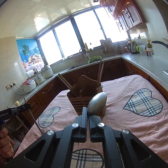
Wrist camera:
The range from the camera to the holder at (83, 98) is 12.0 inches.
Measured from the camera, the spot at (132, 36) sits behind the spot at (118, 88) by 34.2 inches.
The distance between the lens and the metal spoon at (97, 104) is 3.8 inches.
